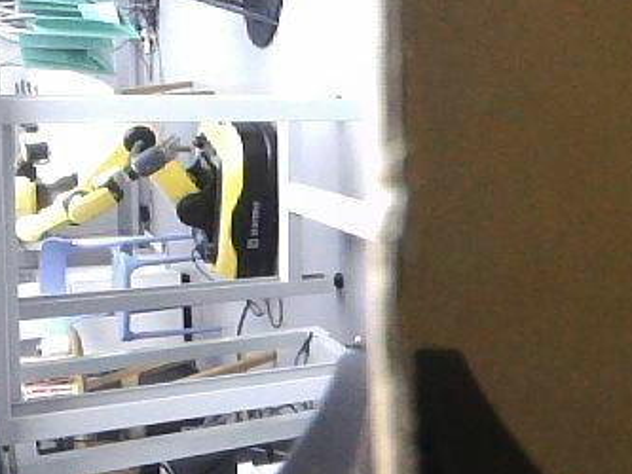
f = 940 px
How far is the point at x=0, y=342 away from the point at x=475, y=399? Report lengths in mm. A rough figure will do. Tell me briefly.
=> 1786 mm
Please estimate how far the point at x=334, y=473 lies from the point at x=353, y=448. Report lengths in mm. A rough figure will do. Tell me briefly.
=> It's about 5 mm.
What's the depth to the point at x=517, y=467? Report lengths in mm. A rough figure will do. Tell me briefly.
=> Roughly 88 mm.
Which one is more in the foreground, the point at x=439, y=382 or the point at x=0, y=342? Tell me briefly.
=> The point at x=439, y=382 is in front.
